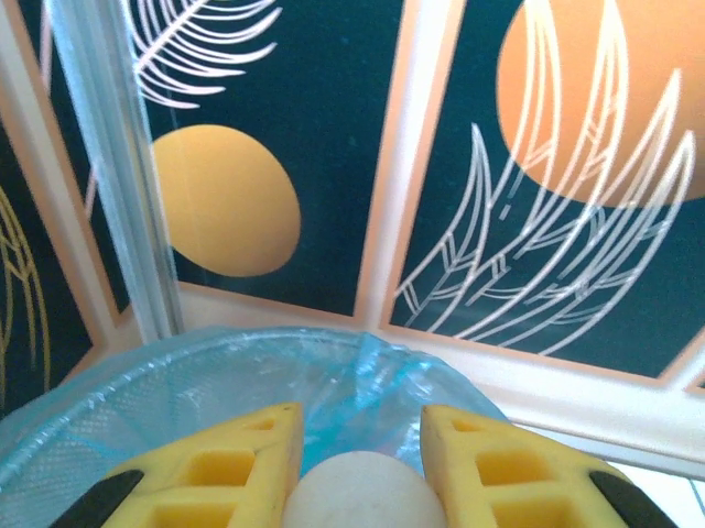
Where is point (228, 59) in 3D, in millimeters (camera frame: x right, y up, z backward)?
(-99, 168, -352)

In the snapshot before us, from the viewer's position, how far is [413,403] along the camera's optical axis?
0.22 m

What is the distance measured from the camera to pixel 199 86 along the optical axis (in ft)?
1.21

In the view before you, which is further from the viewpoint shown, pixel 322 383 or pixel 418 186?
pixel 418 186

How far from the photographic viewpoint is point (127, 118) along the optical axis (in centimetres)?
37.4

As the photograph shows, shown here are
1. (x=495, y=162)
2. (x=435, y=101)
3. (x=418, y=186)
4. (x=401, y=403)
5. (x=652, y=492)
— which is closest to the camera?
(x=401, y=403)

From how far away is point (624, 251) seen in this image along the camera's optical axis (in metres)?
0.40

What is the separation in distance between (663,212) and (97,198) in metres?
0.51

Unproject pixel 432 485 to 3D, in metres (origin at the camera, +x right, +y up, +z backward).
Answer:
(0.014, -0.036, -0.072)

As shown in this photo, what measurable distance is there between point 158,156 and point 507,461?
43.1cm

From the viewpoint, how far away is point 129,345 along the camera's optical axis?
511 millimetres

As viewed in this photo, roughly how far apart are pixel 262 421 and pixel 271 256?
40.1 centimetres

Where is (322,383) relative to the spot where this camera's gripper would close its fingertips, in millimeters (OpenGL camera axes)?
(-16, -28, -138)

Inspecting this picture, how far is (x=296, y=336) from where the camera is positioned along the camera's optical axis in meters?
0.24

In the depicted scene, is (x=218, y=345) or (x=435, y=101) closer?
(x=218, y=345)

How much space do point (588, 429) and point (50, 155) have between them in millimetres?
650

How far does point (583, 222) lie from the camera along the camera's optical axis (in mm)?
385

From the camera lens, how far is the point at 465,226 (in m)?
0.41

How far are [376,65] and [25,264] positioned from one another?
0.32m

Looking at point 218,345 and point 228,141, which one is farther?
point 228,141

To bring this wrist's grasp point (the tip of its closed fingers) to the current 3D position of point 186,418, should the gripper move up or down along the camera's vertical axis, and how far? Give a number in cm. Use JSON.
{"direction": "down", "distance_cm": 4.3}

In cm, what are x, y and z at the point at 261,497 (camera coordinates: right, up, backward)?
(-1.2, -3.1, -5.9)

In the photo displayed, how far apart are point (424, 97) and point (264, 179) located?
166mm

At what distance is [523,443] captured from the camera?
71 millimetres

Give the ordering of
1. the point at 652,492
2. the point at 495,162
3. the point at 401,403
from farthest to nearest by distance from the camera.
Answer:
the point at 652,492 > the point at 495,162 > the point at 401,403

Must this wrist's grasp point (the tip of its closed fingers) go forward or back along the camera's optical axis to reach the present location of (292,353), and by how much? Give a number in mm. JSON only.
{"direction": "forward", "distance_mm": 149}

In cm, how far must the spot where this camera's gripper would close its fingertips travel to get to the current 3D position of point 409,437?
13.9
